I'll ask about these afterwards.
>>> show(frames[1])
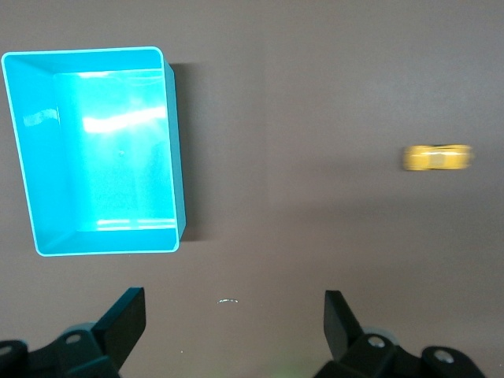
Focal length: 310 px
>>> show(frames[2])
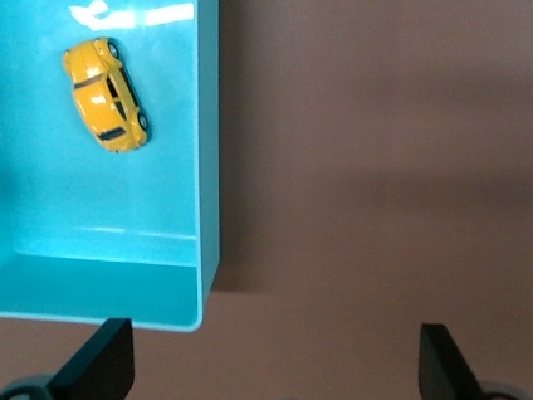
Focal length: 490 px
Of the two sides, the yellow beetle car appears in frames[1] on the right.
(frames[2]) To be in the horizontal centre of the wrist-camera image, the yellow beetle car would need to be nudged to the right.
